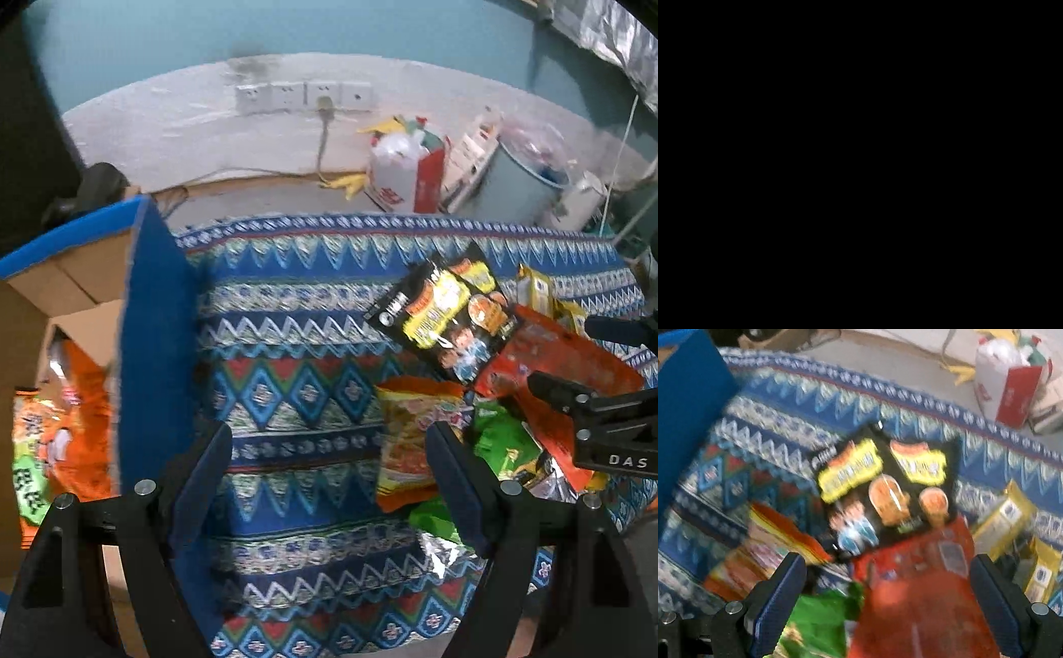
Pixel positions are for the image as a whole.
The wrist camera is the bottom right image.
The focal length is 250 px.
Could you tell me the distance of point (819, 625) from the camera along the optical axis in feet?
0.520

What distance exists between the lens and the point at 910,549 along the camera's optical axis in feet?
0.582

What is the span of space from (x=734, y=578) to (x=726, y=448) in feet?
0.473

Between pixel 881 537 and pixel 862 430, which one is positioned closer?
pixel 881 537

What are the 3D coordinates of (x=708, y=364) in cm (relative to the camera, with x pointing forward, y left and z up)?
(22.5, 18.3, 14.8)

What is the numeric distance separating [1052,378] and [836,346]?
766mm

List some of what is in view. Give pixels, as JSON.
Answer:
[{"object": "red packet", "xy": [923, 636]}]

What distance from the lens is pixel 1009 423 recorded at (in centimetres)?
61.3

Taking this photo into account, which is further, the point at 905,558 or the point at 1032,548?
the point at 1032,548

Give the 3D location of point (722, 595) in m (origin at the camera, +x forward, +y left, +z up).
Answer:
(0.176, 0.118, -0.085)

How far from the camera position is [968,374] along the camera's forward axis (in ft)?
2.360

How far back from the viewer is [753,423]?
0.260m

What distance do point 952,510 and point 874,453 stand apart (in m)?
0.083

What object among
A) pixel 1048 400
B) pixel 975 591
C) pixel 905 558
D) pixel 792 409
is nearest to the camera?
pixel 975 591

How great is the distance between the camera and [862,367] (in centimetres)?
78.6

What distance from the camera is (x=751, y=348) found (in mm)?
760

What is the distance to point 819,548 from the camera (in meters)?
0.197

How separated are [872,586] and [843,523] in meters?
0.057
